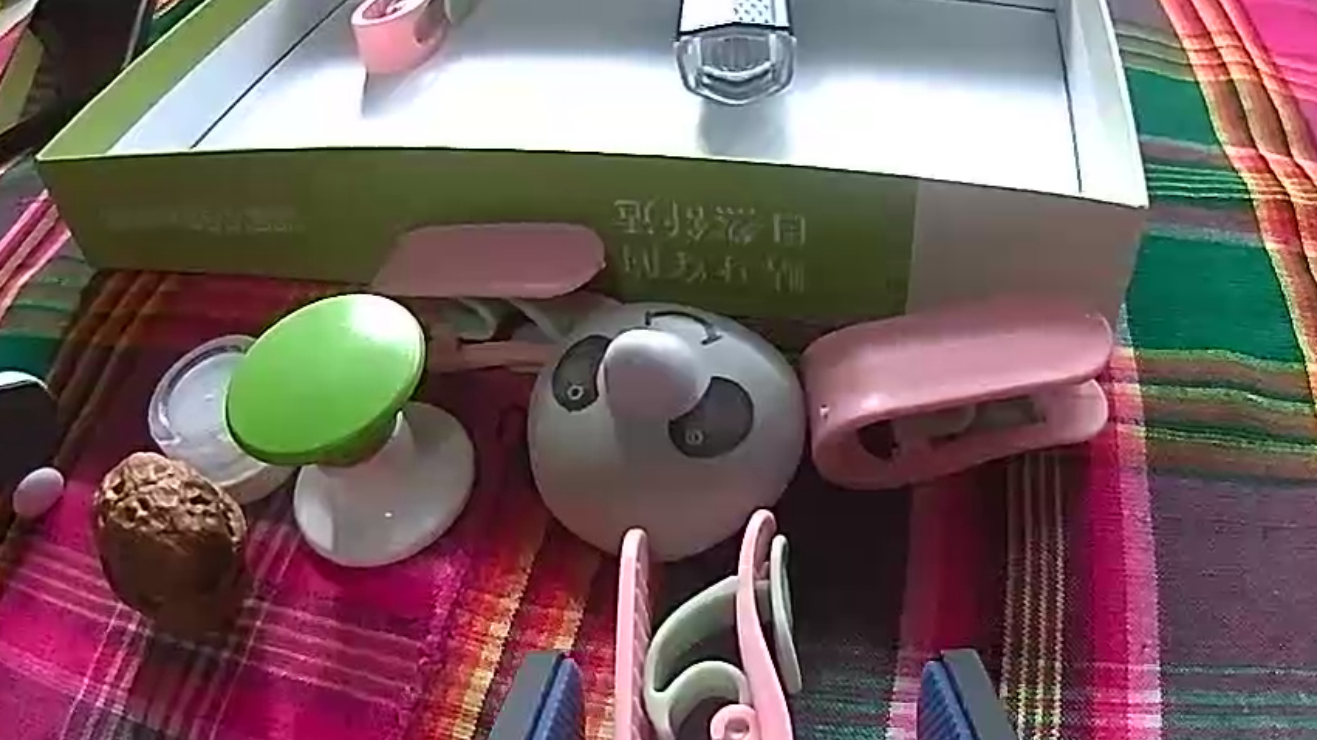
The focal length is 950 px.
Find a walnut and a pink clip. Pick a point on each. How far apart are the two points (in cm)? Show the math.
Walnut: pixel (167, 534), depth ~ 12.2 cm
Pink clip: pixel (923, 395), depth ~ 13.3 cm
Difference across the image ~ 11.2 cm
Depth difference = 13.3 - 12.2 = 1.1 cm
Straight-line distance = sqrt(difference across the image**2 + depth difference**2) = sqrt(11.2**2 + 1.1**2) = 11.3 cm
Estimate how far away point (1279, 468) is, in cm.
14.6
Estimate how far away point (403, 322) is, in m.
0.138
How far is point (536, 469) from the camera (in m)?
0.147
